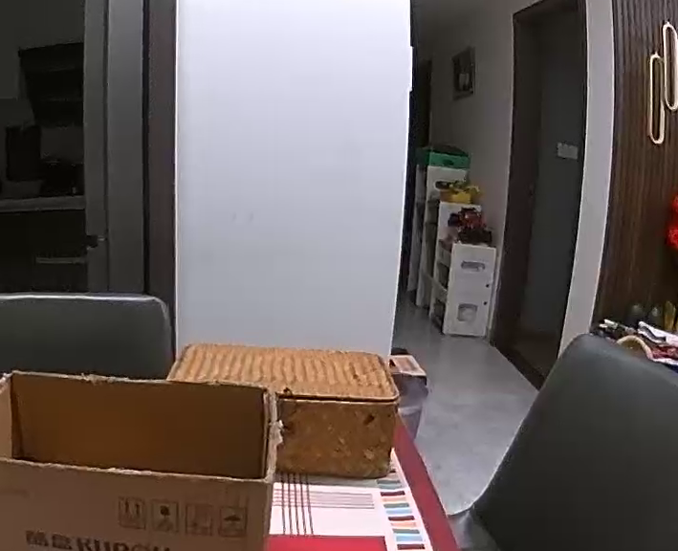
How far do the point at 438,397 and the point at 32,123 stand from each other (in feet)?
9.626

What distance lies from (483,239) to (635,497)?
10.811ft

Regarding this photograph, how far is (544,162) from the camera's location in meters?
3.340

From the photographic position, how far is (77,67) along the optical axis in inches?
128.92

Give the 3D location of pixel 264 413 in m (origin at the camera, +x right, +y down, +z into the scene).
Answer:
(-0.061, 0.114, 0.475)

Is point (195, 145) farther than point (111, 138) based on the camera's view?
No

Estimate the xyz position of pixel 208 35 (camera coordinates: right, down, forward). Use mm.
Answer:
(-303, -636, 1428)

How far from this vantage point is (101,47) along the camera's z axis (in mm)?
1616

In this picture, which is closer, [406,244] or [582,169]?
[582,169]

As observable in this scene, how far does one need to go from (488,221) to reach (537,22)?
1.381 metres

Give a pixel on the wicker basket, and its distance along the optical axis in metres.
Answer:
[295, 396], 0.612 metres

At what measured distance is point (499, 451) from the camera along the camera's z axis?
2.325 m

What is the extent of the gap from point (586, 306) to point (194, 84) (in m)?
1.999

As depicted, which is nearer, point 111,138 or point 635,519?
point 635,519

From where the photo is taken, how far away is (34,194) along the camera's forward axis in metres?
3.418

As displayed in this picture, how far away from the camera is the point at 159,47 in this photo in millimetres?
1414

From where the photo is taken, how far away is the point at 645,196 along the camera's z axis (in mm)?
2423

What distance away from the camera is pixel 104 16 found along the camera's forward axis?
1.596 m
